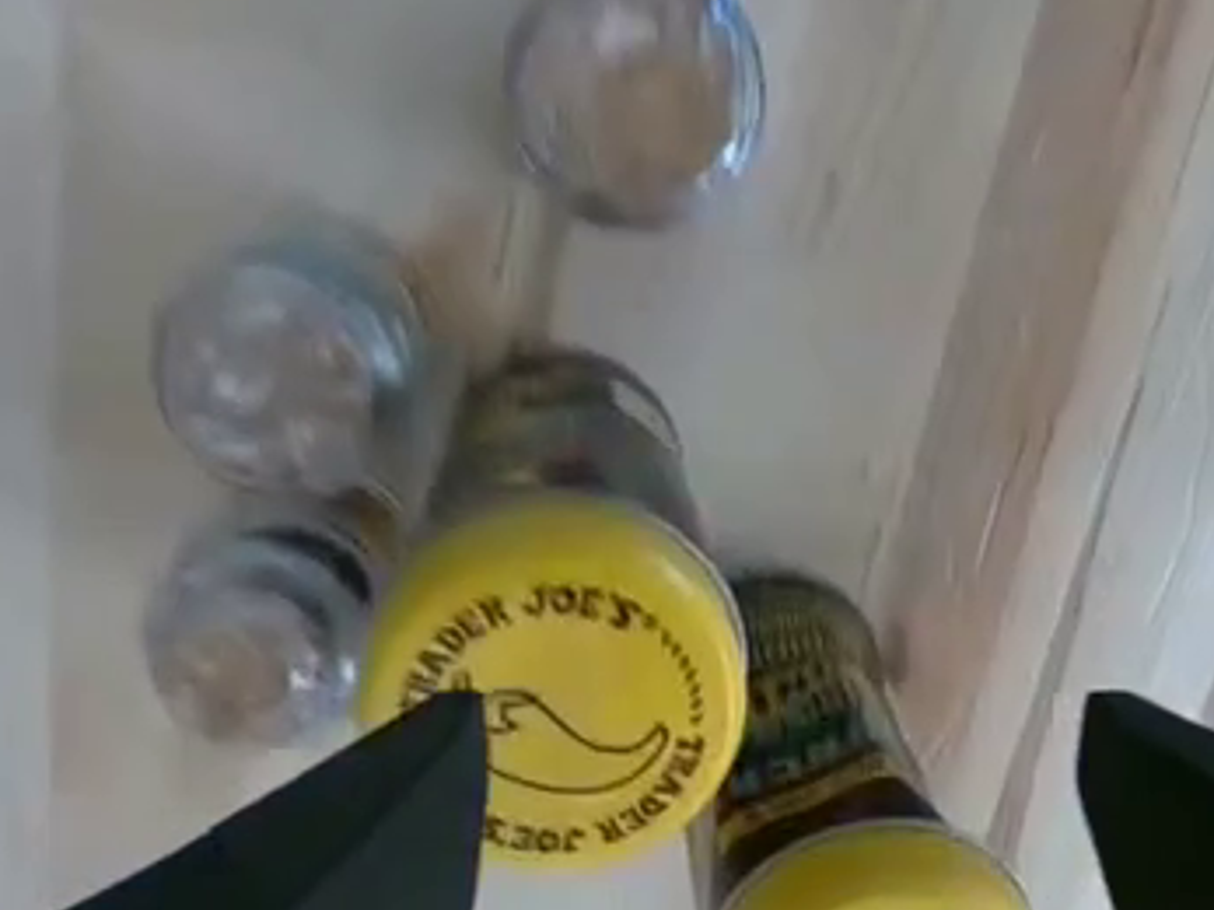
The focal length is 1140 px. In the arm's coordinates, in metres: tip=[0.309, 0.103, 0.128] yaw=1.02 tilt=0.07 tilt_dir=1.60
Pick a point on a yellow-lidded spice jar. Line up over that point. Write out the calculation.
Yellow-lidded spice jar: pixel (558, 607)
Where the gripper would land: (748, 600)
Error right in the image ≈ -0.024 m
Error up in the image ≈ 0.002 m
Image right, in the arm's axes = (cos(yaw), sin(yaw)) = (cos(1.02), sin(1.02)) = (0.523, 0.852)
Image up, in the arm's axes = (-sin(yaw), cos(yaw)) = (-0.852, 0.523)
Move = error right × image right + error up × image up = -0.024 × (0.523, 0.852) + 0.002 × (-0.852, 0.523) = (-0.014, -0.019) m
New position = tip + move = (0.309, 0.103) + (-0.014, -0.019) = (0.295, 0.084) m
Distance to move = √((-0.014)² + (-0.019)²) = 0.024 m
Lined up already (within 0.02 m)? 0.024 ≥ 0.02, so no
